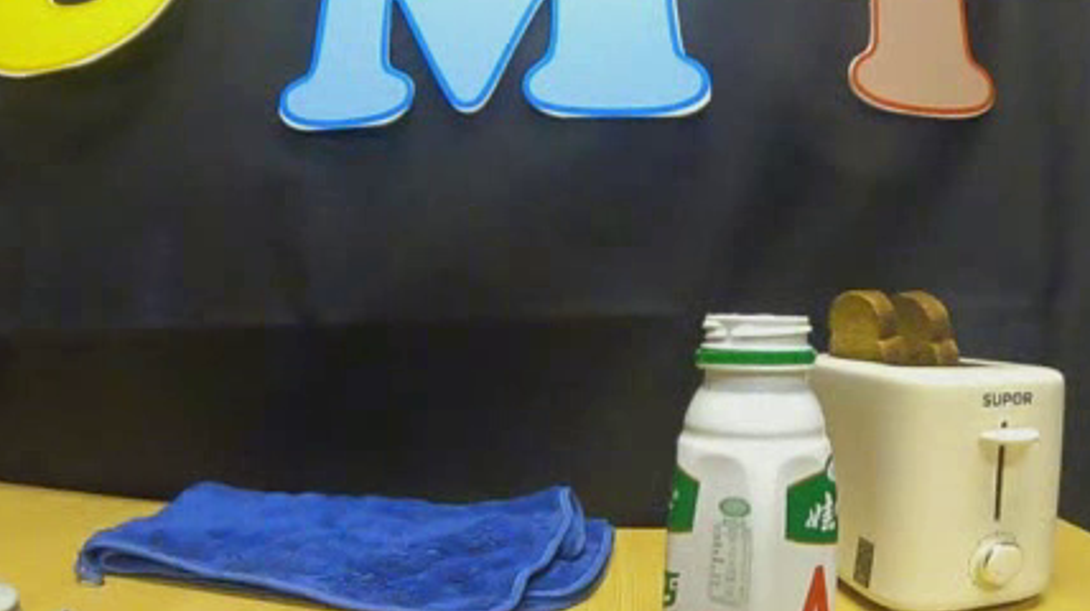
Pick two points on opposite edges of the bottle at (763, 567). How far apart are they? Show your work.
Physical size ≈ 5.4 cm
Edges: (667, 560), (835, 573)
Size in pixels = √((835 − 667)² + (573 − 560)²) = 169 px
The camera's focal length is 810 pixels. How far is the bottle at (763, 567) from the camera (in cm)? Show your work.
Depth = focal length × physical size / size in pixels = 810 × 5.4 / 169 = 25.9 cm
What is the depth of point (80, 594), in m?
0.42
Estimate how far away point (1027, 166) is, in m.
0.65
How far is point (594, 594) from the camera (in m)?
0.50
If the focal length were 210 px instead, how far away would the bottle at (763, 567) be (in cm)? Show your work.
Depth = focal length × physical size / size in pixels = 210 × 5.4 / 169 = 6.7 cm
